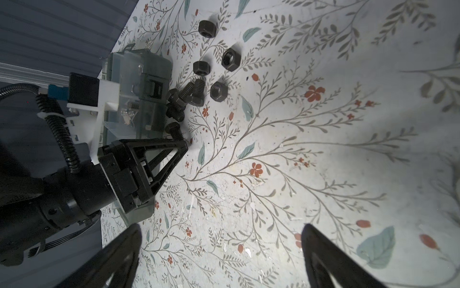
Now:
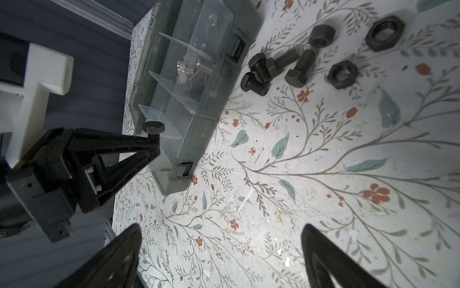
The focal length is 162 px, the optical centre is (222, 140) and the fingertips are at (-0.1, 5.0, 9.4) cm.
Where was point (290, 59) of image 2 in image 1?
[191, 87]
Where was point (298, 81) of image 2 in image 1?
[200, 102]
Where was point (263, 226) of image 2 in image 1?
[205, 224]
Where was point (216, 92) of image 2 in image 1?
[150, 125]
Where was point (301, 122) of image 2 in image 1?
[208, 131]
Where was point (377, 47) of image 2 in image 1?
[228, 69]
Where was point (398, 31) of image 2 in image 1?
[234, 56]
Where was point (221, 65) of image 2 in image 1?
[146, 104]
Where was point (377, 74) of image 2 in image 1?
[236, 86]
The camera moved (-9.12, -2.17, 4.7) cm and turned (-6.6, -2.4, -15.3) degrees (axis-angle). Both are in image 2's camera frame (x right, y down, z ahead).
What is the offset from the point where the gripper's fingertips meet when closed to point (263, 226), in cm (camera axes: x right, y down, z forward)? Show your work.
Same point in image 1: (205, 224)
Lens distortion: small
Without the rotation = (205, 224) rotated by (6.6, 2.4, 15.3) degrees = (194, 195)
Parallax in x = 194 - 263 = -69 px
Pixels from centre = 194 - 222 = -28 px
Depth = (focal length · move right - pixels from centre · move ahead) / parallax = (162 · (-9.12) - (-28) · 4.7) / (-69) = (-1477.44 - (-131.6)) / (-69) = -1345.84 / (-69) = 19.5 cm
Right of the camera ≈ 5.1 cm
Down from the camera ≈ 9.8 cm
Offset = (right, down, depth) - fingertips = (5.1, 9.8, 19.5) - (-0.1, 5.0, 9.4) = (5.2, 4.8, 10.1) cm
If I closed now, would that point be between the fingertips? no
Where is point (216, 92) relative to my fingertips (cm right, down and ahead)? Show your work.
Same point in image 1: (150, 125)
Lens distortion: small
Without the rotation = (150, 125) rotated by (6.6, 2.4, 15.3) degrees = (165, 89)
Parallax in x = 165 - 216 = -51 px
Pixels from centre = 165 - 222 = -57 px
Depth = (focal length · move right - pixels from centre · move ahead) / parallax = (162 · (-9.12) - (-57) · 4.7) / (-51) = (-1477.44 - (-267.9)) / (-51) = -1209.54 / (-51) = 23.7 cm
Right of the camera ≈ -0.9 cm
Down from the camera ≈ -6.6 cm
Offset = (right, down, depth) - fingertips = (-0.9, -6.6, 23.7) - (-0.1, 5.0, 9.4) = (-0.8, -11.6, 14.3) cm
If I closed now, would that point be between the fingertips? no
